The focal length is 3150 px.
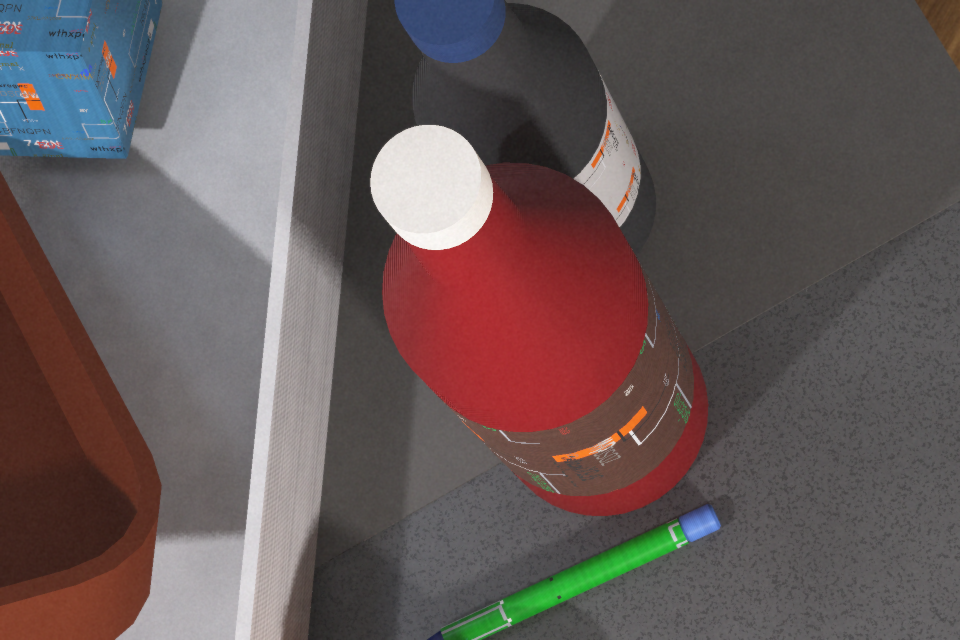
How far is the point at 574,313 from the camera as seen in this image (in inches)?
36.04

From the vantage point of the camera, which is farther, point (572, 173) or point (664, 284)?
point (664, 284)

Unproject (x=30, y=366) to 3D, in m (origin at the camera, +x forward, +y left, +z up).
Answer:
(1.119, 0.160, -0.017)

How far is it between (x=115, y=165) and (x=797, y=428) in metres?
0.274

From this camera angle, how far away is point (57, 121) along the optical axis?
1.137 metres

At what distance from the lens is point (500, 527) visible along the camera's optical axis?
112.0cm

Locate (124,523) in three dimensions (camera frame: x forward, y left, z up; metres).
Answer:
(1.070, 0.121, -0.069)

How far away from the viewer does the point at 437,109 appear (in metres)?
0.985

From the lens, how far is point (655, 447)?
1.052 metres

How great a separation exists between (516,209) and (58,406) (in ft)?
0.920

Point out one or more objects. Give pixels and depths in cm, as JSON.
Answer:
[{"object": "bottle", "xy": [527, 99], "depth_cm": 97.4}]

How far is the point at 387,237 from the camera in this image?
115.2 centimetres

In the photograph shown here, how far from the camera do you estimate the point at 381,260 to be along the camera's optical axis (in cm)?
115.0

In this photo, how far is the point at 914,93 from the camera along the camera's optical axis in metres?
1.126

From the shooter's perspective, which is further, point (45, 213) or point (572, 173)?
point (45, 213)

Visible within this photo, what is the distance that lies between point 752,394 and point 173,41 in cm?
25.8

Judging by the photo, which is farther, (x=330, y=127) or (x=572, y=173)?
(x=330, y=127)

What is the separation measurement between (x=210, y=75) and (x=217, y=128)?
2.1 centimetres
